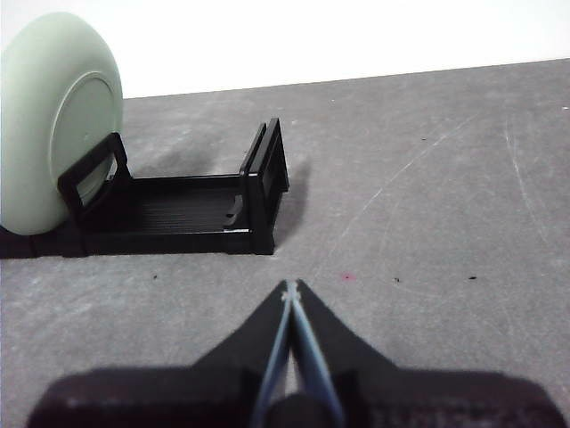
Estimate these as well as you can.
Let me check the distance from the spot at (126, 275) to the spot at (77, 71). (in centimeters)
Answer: 17.0 centimeters.
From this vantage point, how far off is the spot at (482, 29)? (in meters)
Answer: 0.680 meters.
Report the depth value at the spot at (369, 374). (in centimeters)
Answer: 5.7 centimeters.
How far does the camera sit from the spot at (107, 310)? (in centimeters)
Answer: 31.0 centimeters.
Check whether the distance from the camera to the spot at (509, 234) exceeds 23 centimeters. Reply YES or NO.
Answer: YES.
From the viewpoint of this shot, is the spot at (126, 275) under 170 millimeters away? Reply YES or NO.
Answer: NO.
